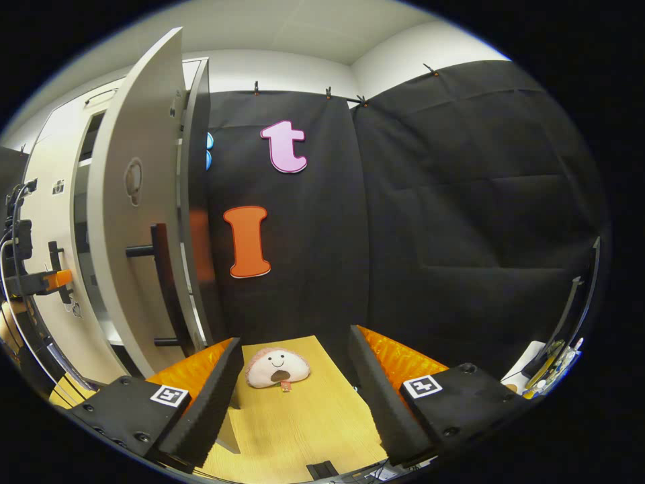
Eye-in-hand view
camera range to the point at (323,127)	95.7 cm
depth offset the point at (262,294) relative to the point at (275,361)	28.4 cm
the point at (374,160) camera depth	103.9 cm
the point at (404,309) camera range	95.4 cm
